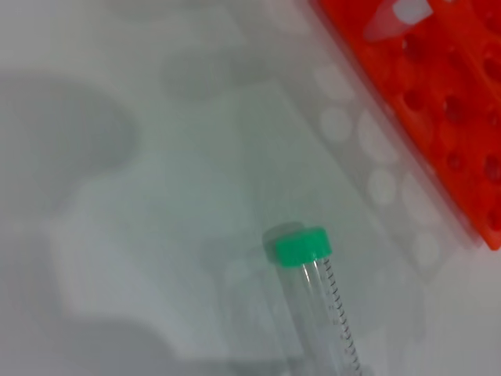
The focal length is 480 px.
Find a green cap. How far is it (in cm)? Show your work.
Location: (307, 246)
Edges: (277, 255), (327, 239)
Span in pixels = sqrt((327 - 277)^2 + (255 - 239)^2) = 52 px
True span: about 2.1 cm
Distance from the camera = focal length * true span / span in pixels = 480 * 2.1 / 52 = 19.4 cm
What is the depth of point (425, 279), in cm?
22.5
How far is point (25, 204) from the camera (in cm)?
16.1
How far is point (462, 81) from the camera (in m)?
0.227
